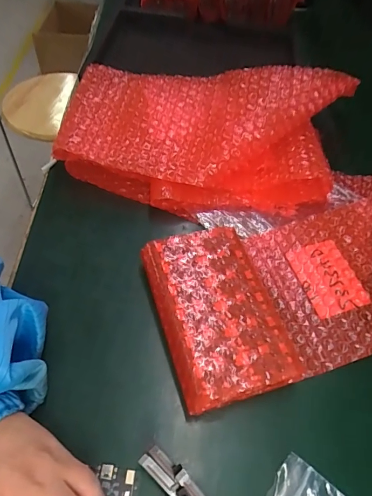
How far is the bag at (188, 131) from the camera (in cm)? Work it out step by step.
Edge pixels: (52, 144), (322, 146)
True size ≈ 29.0 cm
Size in pixels = √((322 - 52)² + (146 - 144)²) = 270 px
Focal length ≈ 360 px
Distance = focal length · true size / size in pixels = 360 · 29.0 / 270 = 38.7 cm
